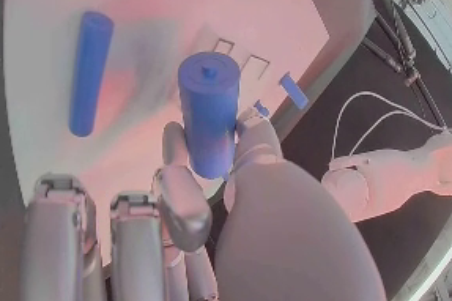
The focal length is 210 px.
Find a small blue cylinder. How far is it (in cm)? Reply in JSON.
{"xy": [96, 30], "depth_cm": 6.6}
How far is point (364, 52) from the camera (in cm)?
58.7
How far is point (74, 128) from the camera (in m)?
0.09
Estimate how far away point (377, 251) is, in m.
0.90
